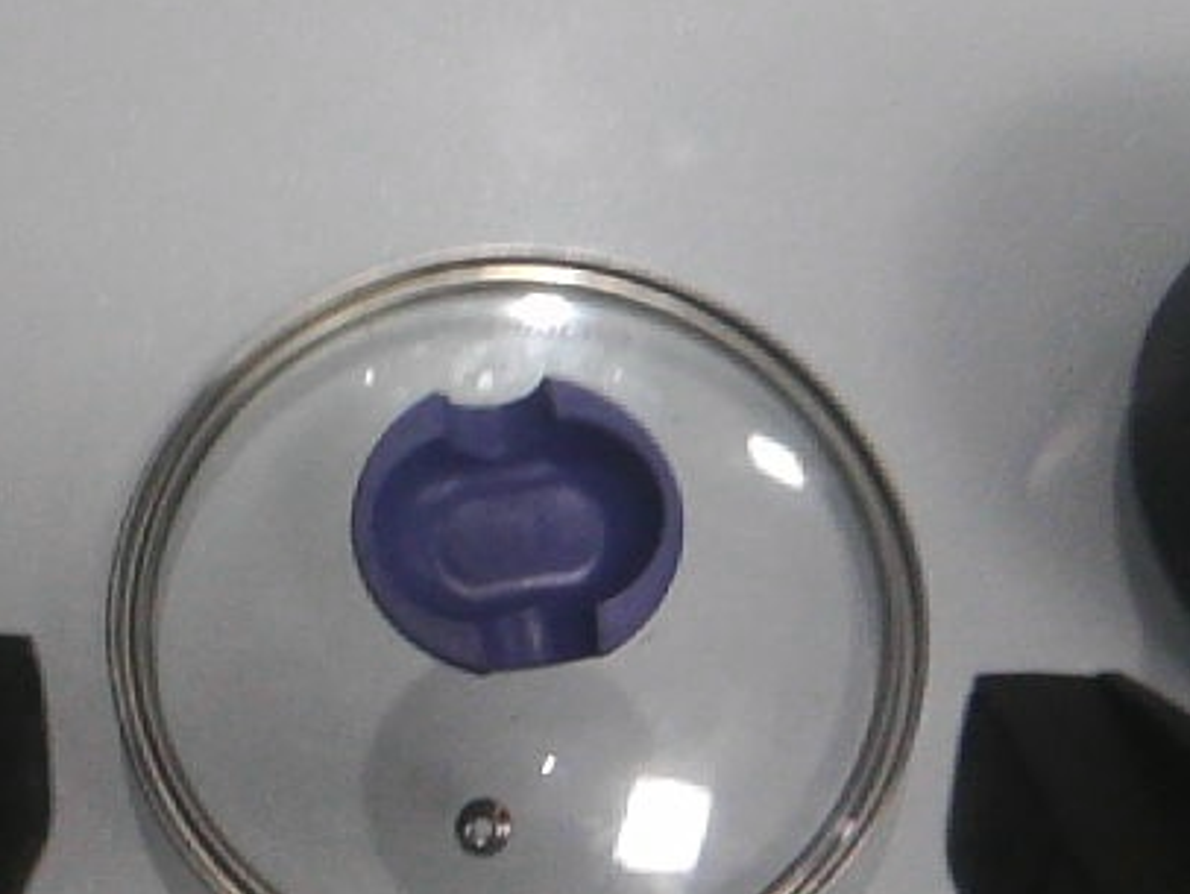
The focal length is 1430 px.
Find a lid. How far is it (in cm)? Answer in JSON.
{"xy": [520, 625], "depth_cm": 25.9}
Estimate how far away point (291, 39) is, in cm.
37.6
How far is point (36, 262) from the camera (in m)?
0.349
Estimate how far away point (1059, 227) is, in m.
0.350
